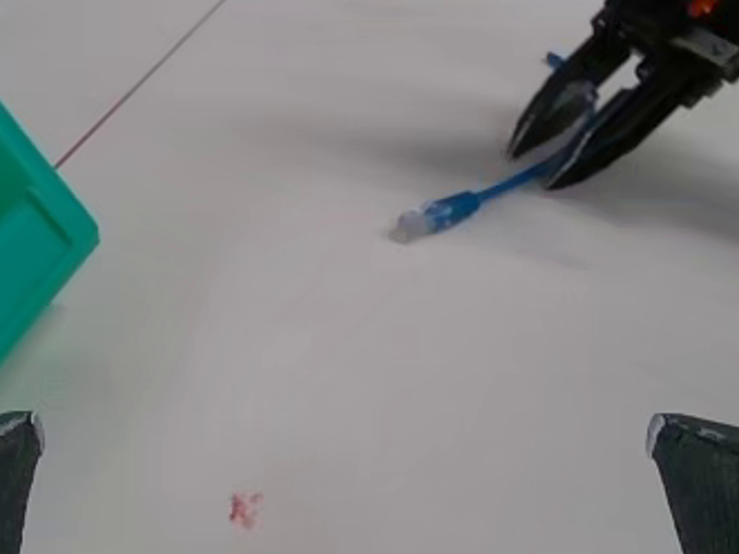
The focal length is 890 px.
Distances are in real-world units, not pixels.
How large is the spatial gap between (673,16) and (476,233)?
0.411 feet

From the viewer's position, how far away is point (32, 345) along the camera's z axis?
0.278 metres

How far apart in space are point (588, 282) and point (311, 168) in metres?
0.130

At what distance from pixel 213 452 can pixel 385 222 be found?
0.502 ft

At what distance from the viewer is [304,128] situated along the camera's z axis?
43.7 centimetres

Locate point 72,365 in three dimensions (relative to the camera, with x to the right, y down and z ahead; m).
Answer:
(-0.095, 0.028, 0.274)

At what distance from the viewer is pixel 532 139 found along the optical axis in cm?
43.7

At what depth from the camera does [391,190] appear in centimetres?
40.0

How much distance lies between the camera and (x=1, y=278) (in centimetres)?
25.0

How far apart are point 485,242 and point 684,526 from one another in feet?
0.921

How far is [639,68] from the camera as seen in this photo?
0.418m

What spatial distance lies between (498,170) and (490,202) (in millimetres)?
30

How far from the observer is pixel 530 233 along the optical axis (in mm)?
386

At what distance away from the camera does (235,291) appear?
0.321 m

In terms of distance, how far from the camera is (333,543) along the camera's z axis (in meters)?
0.234

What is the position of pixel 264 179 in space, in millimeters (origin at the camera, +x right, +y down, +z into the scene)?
(-47, -42, 392)

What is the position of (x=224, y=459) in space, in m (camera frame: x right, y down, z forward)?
(-0.043, 0.054, 0.253)
